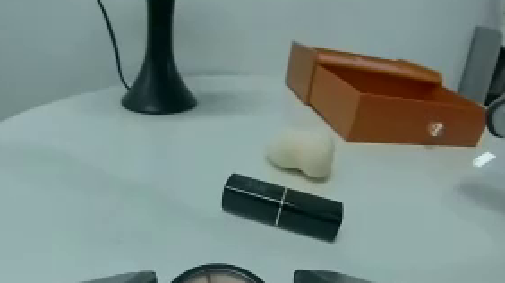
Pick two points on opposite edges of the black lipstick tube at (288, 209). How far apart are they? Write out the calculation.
True size: about 7.5 cm
Endpoints: (222, 191), (341, 224)
Size in pixels = sqrt((341 - 222)^2 + (224 - 191)^2) = 123 px
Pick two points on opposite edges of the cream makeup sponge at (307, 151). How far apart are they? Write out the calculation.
True size: about 5.0 cm
Endpoints: (273, 140), (332, 159)
Size in pixels = sqrt((332 - 273)^2 + (159 - 140)^2) = 62 px
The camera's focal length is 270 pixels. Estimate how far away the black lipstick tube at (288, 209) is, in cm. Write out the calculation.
Distance = focal length * true size / size in pixels = 270 * 7.5 / 123 = 16.5 cm
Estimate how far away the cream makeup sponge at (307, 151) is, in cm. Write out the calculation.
Distance = focal length * true size / size in pixels = 270 * 5.0 / 62 = 21.8 cm
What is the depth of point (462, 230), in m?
0.166
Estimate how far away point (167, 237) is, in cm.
15.0
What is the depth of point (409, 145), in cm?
29.9
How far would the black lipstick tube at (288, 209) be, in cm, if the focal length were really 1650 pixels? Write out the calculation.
Distance = focal length * true size / size in pixels = 1650 * 7.5 / 123 = 100.6 cm
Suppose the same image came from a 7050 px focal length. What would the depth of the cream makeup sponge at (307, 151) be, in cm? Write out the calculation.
Distance = focal length * true size / size in pixels = 7050 * 5.0 / 62 = 568.5 cm
